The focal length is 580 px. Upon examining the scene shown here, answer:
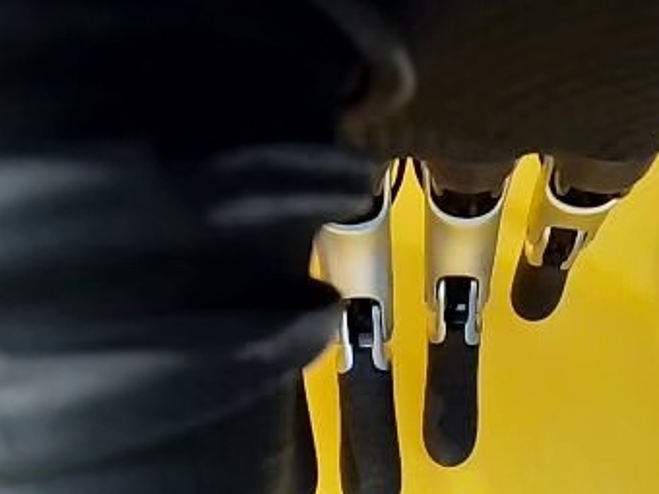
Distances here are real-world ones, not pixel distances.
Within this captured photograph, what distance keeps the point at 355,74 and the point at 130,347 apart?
3.1cm

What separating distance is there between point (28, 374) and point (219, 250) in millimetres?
18

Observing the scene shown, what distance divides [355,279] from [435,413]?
0.04m

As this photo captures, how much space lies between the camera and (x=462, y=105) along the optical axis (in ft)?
0.23

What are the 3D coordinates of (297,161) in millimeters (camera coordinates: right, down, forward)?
(-3, -7, 55)

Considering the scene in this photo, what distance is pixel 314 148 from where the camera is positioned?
0.186 feet

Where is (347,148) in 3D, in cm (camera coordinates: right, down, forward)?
(0.2, -0.9, 6.1)

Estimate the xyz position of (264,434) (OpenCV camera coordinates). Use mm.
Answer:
(-7, 19, 58)

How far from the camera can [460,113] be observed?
2.87 inches

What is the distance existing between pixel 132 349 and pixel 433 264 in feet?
0.31

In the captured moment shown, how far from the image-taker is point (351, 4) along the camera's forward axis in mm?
51

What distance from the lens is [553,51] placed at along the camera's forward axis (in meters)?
0.06

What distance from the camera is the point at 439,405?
5.32 inches

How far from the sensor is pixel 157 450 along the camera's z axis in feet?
0.17

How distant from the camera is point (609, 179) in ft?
0.33

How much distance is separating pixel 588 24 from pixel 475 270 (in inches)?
3.08

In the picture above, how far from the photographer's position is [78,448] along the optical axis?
0.05 m
